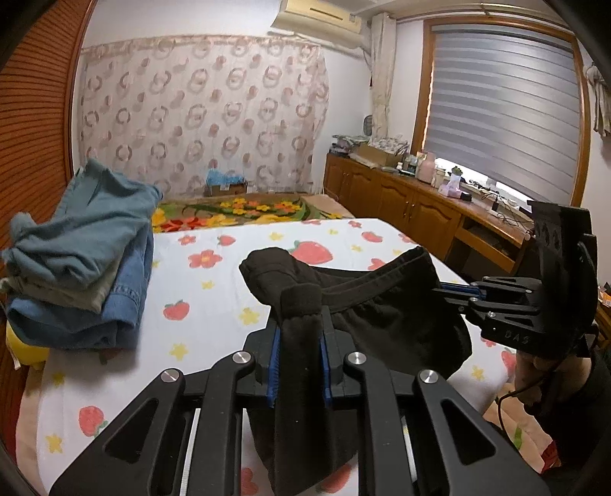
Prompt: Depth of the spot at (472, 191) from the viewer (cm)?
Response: Around 123.5cm

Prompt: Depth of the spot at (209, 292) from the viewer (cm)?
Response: Around 26.6cm

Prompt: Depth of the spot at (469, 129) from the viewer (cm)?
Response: Around 117.2cm

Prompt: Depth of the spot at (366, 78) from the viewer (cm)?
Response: Around 174.6cm

